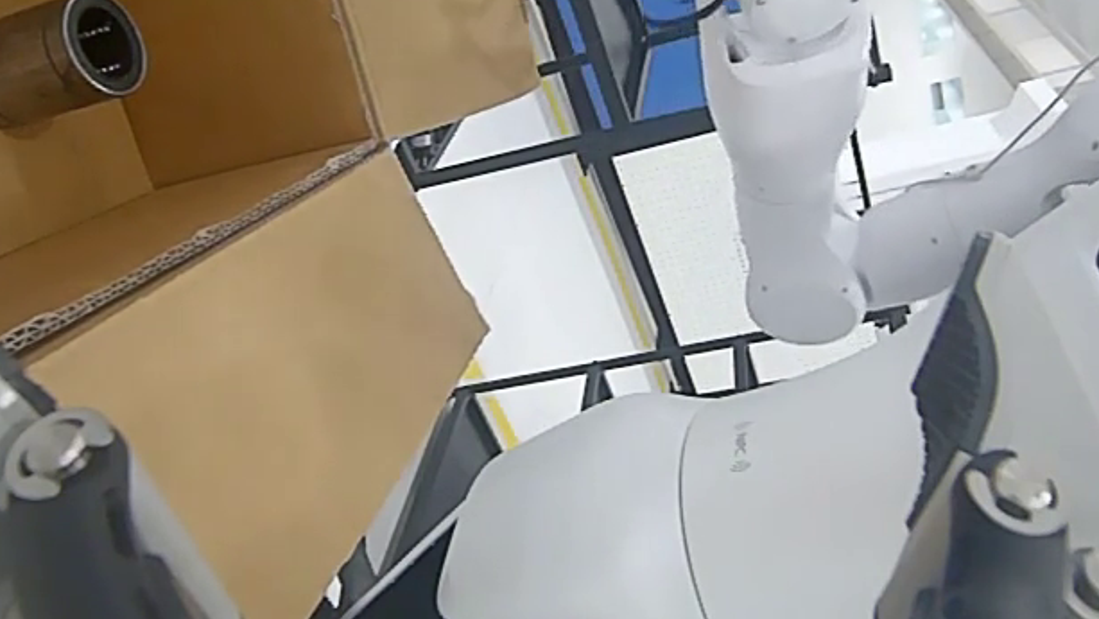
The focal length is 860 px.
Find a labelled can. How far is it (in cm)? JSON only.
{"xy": [54, 56], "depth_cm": 37.7}
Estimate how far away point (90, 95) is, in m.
0.390
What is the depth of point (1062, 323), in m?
0.414
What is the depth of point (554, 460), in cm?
60.2
